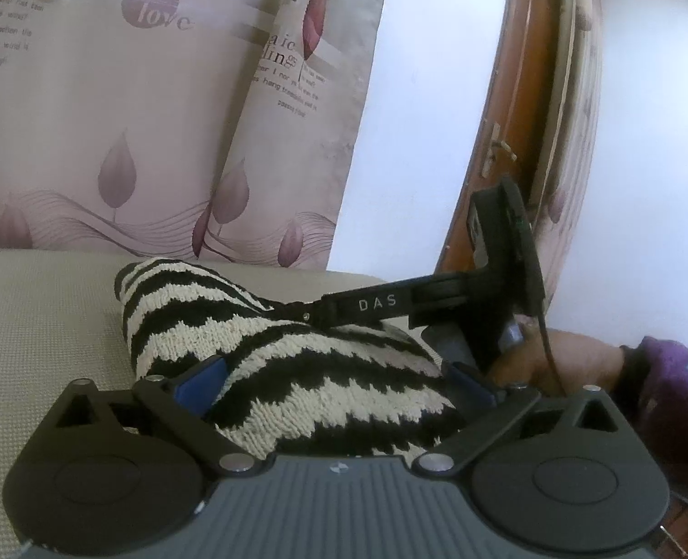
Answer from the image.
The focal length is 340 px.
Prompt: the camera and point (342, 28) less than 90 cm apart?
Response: Yes.

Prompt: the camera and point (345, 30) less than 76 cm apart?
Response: Yes.

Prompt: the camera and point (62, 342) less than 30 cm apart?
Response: Yes.

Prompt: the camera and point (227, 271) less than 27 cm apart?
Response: No.

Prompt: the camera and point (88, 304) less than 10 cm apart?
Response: No.

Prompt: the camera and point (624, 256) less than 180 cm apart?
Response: Yes.

